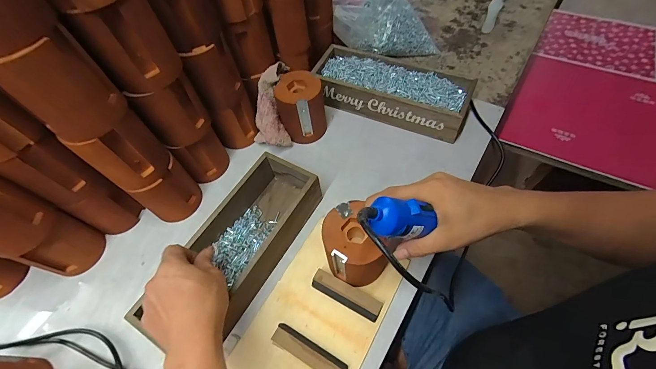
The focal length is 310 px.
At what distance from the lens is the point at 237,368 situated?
37.3cm

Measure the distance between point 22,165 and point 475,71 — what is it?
73.3cm

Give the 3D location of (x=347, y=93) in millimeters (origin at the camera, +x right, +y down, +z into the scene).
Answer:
(34, -164, 556)

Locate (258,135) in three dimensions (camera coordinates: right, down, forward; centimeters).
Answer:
(-12.8, -9.0, 56.3)

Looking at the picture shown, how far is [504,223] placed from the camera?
306mm

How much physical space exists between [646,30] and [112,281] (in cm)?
156.3

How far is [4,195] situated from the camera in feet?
1.132

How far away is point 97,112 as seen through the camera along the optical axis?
0.325 m

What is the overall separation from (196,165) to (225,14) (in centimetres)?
22.8

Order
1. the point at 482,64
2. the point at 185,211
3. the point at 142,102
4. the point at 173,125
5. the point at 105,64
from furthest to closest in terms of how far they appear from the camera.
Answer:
the point at 482,64 > the point at 185,211 > the point at 173,125 > the point at 142,102 > the point at 105,64

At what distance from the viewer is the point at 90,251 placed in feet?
1.528

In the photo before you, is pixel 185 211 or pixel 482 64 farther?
pixel 482 64

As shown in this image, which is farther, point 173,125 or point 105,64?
point 173,125

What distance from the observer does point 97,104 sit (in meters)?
0.323

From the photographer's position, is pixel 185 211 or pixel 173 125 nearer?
pixel 173 125

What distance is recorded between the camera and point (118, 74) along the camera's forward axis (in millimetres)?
346

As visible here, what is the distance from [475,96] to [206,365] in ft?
1.976

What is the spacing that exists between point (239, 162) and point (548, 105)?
0.849 m

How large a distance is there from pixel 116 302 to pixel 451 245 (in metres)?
0.456

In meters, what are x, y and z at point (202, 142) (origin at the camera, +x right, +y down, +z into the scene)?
(-0.193, -0.065, 0.473)

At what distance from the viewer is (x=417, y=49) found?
0.659m

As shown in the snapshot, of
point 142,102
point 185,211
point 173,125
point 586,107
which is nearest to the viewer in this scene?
point 142,102

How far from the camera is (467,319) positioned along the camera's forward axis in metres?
0.480
